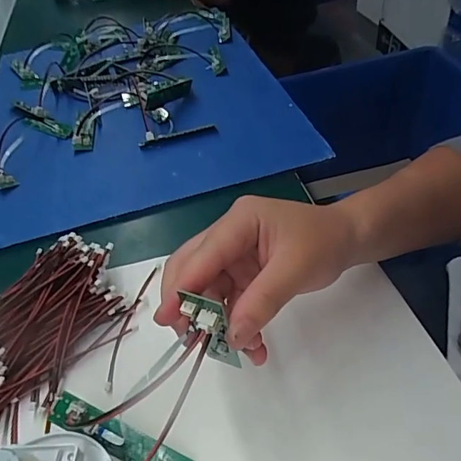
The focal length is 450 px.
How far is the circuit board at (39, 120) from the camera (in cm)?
54.0
